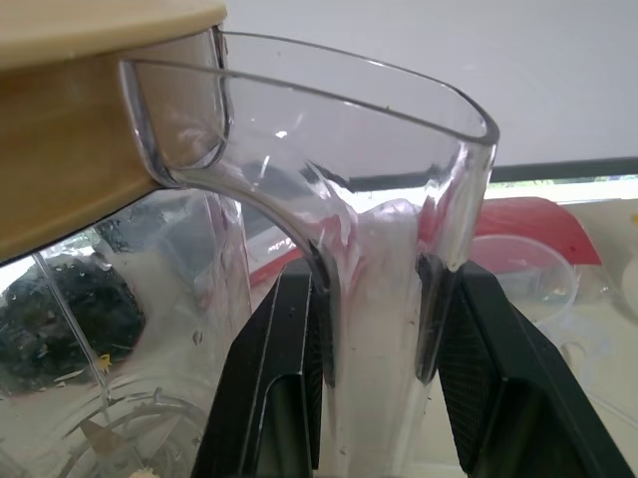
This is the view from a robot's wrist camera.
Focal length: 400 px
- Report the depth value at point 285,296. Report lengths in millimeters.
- 71mm
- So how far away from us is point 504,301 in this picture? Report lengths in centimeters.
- 7.2cm
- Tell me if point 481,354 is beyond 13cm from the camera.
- nope
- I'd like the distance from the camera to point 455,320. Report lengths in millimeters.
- 73mm
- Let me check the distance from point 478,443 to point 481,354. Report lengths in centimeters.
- 1.5cm
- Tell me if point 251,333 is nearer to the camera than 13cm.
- yep
